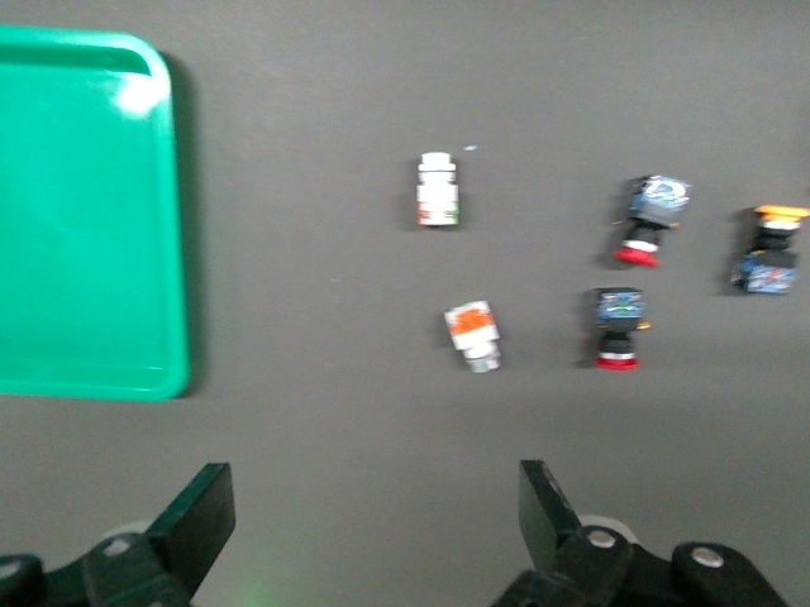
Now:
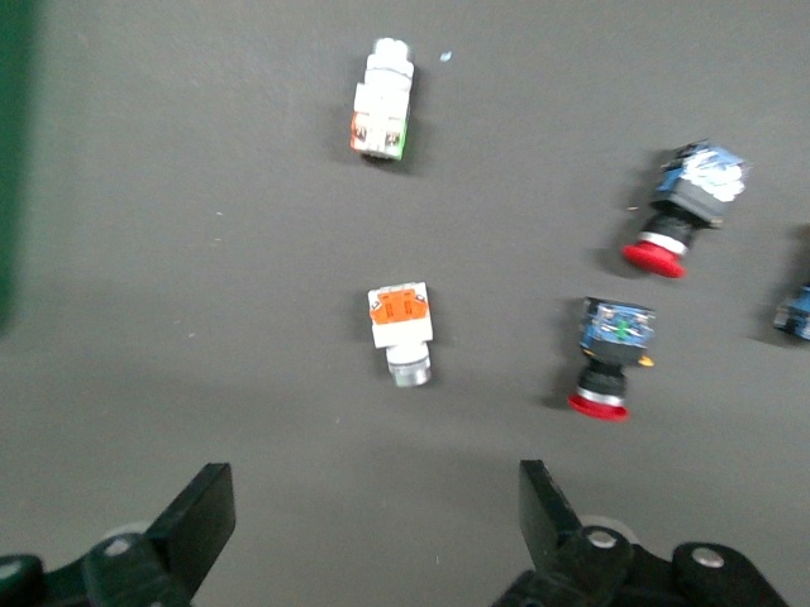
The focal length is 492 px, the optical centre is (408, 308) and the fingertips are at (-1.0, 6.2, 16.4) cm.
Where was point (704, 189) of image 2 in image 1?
[660, 206]
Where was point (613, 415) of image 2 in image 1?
[627, 366]
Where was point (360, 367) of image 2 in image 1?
[448, 364]
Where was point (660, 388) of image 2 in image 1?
[657, 341]
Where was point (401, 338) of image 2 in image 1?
[474, 342]
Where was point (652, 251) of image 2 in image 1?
[632, 252]
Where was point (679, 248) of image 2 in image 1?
[650, 248]
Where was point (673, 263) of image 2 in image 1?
[649, 258]
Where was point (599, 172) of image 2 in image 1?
[588, 203]
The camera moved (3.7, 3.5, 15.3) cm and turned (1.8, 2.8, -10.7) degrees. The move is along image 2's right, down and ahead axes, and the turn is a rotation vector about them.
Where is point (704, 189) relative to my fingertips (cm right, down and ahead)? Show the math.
Same point in image 1: (660, 206)
Lens distortion: small
Without the rotation = (660, 206) rotated by (-1.8, -2.8, 10.7) degrees = (642, 269)
Disparity in y = 269 − 189 = 80 px
Pixels from centre = 269 − 308 = -39 px
Depth = (focal length × move down − pixels from centre × move ahead) ÷ disparity = (492 × 3.5 − (-39) × 15.3) ÷ 80 = (1722 − (-596.7)) ÷ 80 = 2318.7 ÷ 80 = 29.0 cm
Right of the camera ≈ 17.6 cm
Down from the camera ≈ -7.2 cm
Offset = (right, down, depth) − fingertips = (17.6, -7.2, 29.0) − (-1.0, 6.2, 16.4) = (18.6, -13.4, 12.6) cm
Between the fingers? no
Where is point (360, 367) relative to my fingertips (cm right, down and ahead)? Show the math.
Same point in image 1: (448, 364)
Lens distortion: small
Without the rotation = (448, 364) rotated by (-1.8, -2.8, 10.7) degrees = (412, 384)
Disparity in x = 412 − 360 = 52 px
Pixels from centre = 412 − 408 = 4 px
Depth = (focal length × move right − pixels from centre × move ahead) ÷ disparity = (492 × 3.7 − 4 × 15.3) ÷ 52 = (1820.4 − 61.2) ÷ 52 = 1759.2 ÷ 52 = 33.8 cm
Right of the camera = (x − centre x) × depth ÷ focal length = (360 − 408) × 33.8 ÷ 492 = -3.3 cm
Down from the camera = (y − centre y) × depth ÷ focal length = (367 − 308) × 33.8 ÷ 492 = 4.1 cm
Offset = (right, down, depth) − fingertips = (-3.3, 4.1, 33.8) − (-1.0, 6.2, 16.4) = (-2.3, -2.1, 17.4) cm
Between the fingers? no
